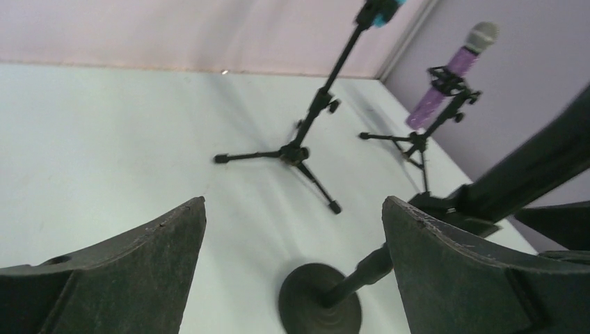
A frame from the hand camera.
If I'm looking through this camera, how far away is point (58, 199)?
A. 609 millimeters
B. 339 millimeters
B.
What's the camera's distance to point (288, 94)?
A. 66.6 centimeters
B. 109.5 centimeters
A.
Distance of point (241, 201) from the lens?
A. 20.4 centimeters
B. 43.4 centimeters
B.
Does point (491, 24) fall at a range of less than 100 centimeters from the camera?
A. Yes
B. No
A.
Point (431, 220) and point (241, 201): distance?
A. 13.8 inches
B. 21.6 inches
A.
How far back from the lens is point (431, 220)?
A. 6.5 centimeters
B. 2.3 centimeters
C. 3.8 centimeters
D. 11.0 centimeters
D.
